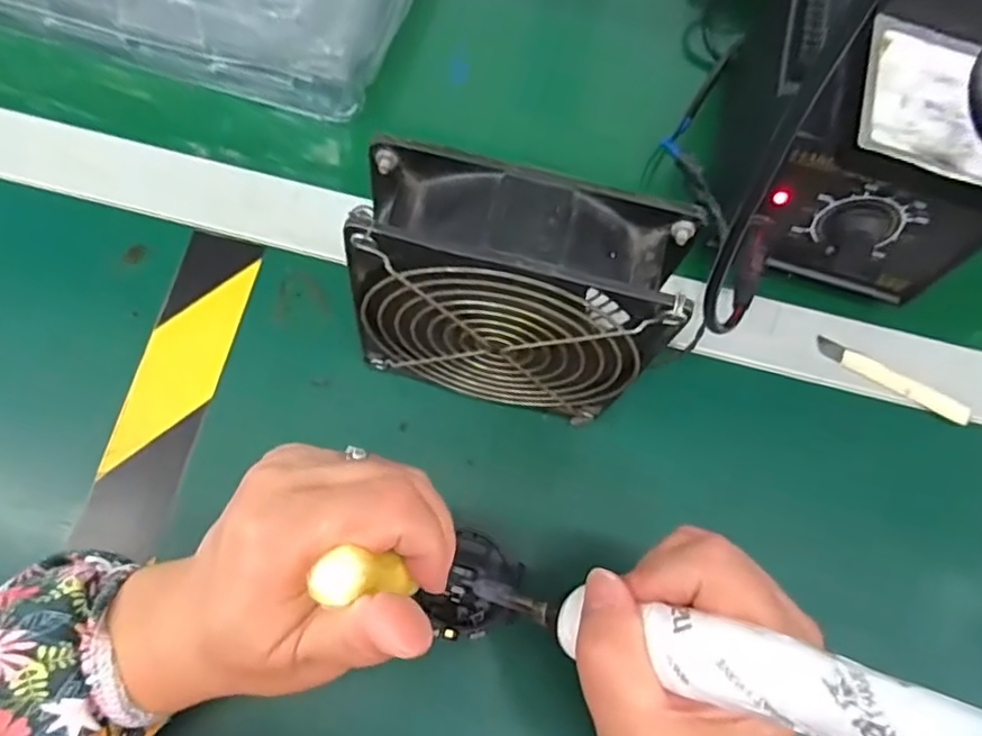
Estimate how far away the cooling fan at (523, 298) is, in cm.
26.7
